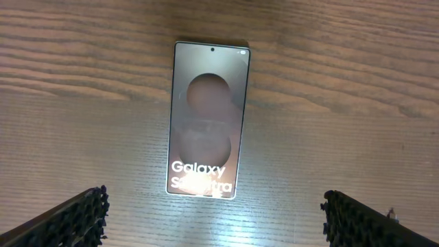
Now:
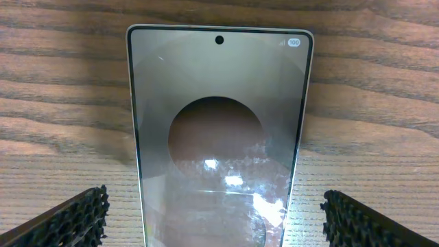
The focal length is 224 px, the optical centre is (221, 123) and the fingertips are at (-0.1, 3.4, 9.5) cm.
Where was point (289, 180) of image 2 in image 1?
[242, 116]
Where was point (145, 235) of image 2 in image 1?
[168, 149]
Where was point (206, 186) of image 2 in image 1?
[202, 118]
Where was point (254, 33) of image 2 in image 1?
[227, 48]
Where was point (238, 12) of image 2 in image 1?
[221, 39]
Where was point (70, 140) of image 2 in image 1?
[137, 93]
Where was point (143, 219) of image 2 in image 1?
[168, 139]
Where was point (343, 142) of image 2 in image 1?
[269, 102]
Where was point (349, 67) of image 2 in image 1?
[269, 66]
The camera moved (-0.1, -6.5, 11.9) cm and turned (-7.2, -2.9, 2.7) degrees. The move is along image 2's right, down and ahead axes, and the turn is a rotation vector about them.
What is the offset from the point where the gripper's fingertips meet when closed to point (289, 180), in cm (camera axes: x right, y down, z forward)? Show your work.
In image 1: (242, 116)
Lens distortion: small
Corrected for the turn = (242, 116) rotated by (7.2, 2.9, -2.7) degrees = (253, 86)
Parallax in y = 86 − 180 = -94 px
Pixels from centre = 86 − 123 = -37 px
Depth = (focal length × move down − pixels from centre × move ahead) / parallax = (224 × (-6.5) − (-37) × 11.9) / (-94) = (-1456 − (-440.3)) / (-94) = -1015.7 / (-94) = 10.8 cm
Right of the camera = (x − centre x) × depth / focal length = (289 − 221) × 10.8 / 224 = 3.3 cm
Down from the camera = (y − centre y) × depth / focal length = (180 − 123) × 10.8 / 224 = 2.7 cm
Offset = (right, down, depth) − fingertips = (3.3, 2.7, 10.8) − (-0.1, 3.4, 9.5) = (3.4, -0.7, 1.3) cm
Between the fingers? no
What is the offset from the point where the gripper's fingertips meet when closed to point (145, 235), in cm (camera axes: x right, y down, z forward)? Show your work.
In image 1: (168, 149)
Lens distortion: small
Corrected for the turn = (168, 149) rotated by (7.2, 2.9, -2.7) degrees = (181, 123)
Parallax in y = 123 − 235 = -112 px
Pixels from centre = 123 − 123 = 0 px
Depth = (focal length × move down − pixels from centre × move ahead) / parallax = (224 × (-6.5) − 0 × 11.9) / (-112) = (-1456 − 0) / (-112) = -1456 / (-112) = 13.0 cm
Right of the camera = (x − centre x) × depth / focal length = (145 − 221) × 13.0 / 224 = -4.4 cm
Down from the camera = (y − centre y) × depth / focal length = (235 − 123) × 13.0 / 224 = 6.5 cm
Offset = (right, down, depth) − fingertips = (-4.4, 6.5, 13.0) − (-0.1, 3.4, 9.5) = (-4.3, 3.1, 3.5) cm
Between the fingers? no
